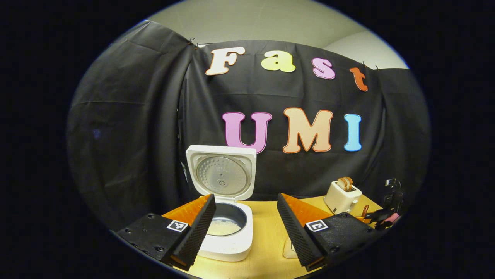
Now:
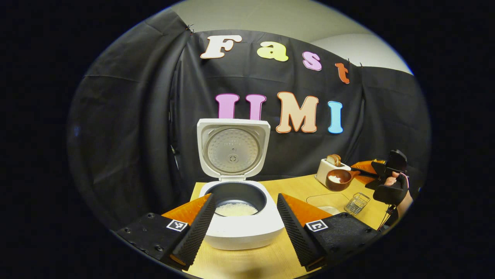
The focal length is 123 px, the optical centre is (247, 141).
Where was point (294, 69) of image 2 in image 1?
[303, 80]
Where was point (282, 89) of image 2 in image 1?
[289, 104]
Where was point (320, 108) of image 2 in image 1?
[335, 123]
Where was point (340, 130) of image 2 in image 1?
[358, 147]
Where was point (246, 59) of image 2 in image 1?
[250, 73]
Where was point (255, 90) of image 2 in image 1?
[260, 107]
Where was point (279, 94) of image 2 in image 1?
[286, 111]
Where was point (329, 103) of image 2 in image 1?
[346, 116]
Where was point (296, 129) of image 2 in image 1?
[306, 149]
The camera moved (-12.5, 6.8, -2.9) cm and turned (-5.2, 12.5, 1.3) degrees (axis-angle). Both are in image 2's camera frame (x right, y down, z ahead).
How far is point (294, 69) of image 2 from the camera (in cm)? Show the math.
In image 1: (303, 80)
Lens distortion: too large to triangulate
Depth ≈ 67.2 cm
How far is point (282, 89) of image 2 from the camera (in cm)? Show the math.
In image 1: (289, 104)
Lens distortion: too large to triangulate
Depth ≈ 70.6 cm
